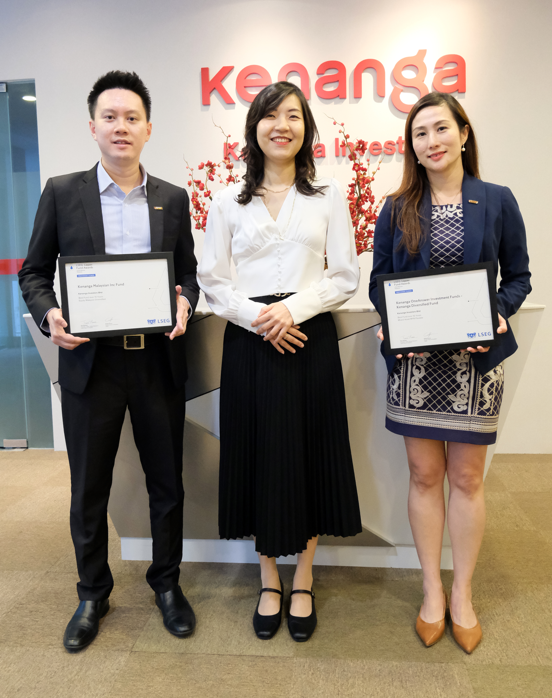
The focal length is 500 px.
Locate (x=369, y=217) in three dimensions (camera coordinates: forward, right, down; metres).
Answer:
(2.17, 0.41, -0.57)

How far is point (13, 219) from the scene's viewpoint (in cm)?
377

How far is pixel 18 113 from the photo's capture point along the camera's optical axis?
3652 mm

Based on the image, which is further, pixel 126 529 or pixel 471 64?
pixel 471 64

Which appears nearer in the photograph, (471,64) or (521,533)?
(521,533)

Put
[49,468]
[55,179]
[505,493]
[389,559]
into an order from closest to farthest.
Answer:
[55,179] → [389,559] → [505,493] → [49,468]

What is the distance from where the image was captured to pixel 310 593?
5.89 feet

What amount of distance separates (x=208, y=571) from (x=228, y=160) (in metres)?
1.82

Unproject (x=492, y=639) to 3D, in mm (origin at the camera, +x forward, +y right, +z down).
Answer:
(1721, 741, 992)

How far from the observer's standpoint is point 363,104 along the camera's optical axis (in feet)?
11.0

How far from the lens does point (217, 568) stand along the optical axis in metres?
2.22

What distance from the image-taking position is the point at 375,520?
83.8 inches

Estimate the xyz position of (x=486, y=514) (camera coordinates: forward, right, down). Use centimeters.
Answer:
(273, 115, 90)

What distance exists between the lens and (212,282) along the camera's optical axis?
1.71 m

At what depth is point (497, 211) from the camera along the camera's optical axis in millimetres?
1558

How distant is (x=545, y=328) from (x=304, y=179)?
2.61 meters

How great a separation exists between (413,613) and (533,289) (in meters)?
2.52

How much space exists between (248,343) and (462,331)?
672 mm

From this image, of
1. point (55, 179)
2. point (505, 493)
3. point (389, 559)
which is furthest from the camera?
point (505, 493)

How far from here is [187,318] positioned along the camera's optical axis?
166 centimetres

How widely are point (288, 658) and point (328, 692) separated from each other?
185 mm

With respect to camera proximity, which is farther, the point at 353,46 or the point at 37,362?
the point at 37,362

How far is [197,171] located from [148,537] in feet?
7.89
